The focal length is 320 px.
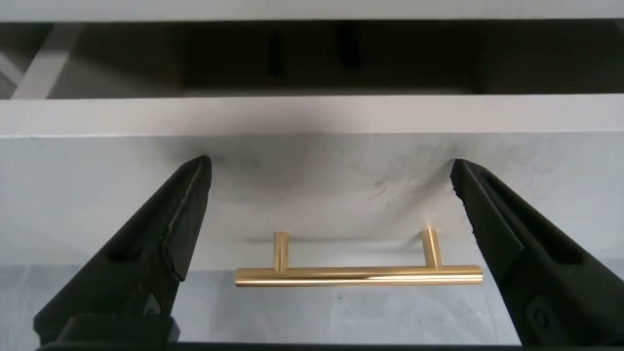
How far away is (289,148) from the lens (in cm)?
13.8

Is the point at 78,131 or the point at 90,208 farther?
the point at 90,208

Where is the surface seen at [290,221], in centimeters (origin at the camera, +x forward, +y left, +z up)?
(19.6, 1.3, -2.8)

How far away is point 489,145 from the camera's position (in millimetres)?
138

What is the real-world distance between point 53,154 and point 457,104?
6.88 inches

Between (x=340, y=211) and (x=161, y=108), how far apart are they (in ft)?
0.35

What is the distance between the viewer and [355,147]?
0.452 ft

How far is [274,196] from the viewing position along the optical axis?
0.17 m

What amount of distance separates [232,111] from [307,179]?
5.0 centimetres

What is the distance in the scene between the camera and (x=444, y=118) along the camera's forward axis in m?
0.13

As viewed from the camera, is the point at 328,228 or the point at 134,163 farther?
the point at 328,228

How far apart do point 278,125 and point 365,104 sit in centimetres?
3.7

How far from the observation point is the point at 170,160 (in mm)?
142

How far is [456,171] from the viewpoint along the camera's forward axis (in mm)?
143

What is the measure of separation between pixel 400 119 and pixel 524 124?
0.171 ft

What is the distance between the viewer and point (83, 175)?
0.492 feet

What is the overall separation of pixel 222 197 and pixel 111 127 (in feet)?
0.21

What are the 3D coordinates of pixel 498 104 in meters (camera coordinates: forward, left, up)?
(0.134, -0.080, 0.030)

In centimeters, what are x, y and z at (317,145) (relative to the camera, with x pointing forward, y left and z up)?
(13.6, -0.3, 1.3)

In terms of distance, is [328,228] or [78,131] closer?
[78,131]

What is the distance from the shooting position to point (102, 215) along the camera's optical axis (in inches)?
7.21
